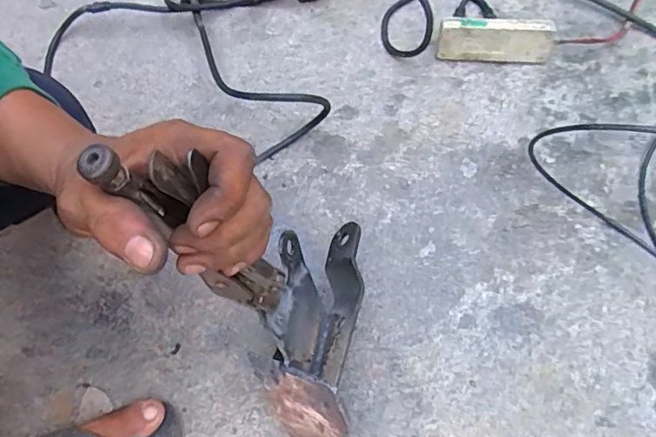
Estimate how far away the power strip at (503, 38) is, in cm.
66.8
